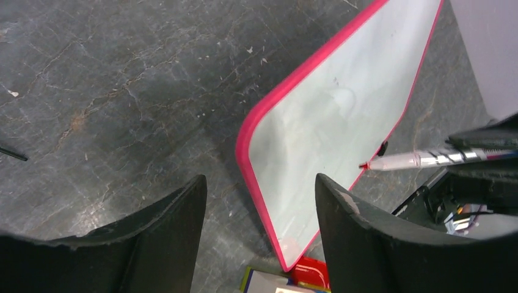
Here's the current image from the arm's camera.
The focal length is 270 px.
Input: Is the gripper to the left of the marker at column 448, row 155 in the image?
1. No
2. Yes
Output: 2
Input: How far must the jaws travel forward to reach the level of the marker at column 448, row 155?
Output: 11 mm
